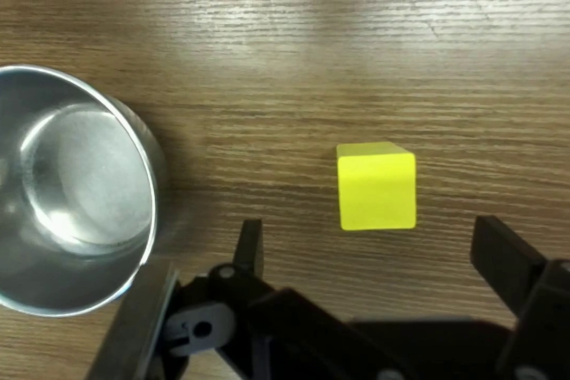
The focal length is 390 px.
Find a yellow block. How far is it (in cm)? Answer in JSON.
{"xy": [377, 193], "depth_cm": 14.9}
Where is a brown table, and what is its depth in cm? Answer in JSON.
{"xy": [278, 132], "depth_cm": 21.1}
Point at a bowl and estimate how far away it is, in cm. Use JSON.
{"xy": [63, 190], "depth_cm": 22.8}
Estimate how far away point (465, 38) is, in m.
0.194
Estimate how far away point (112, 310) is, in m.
0.245
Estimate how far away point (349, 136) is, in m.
0.208
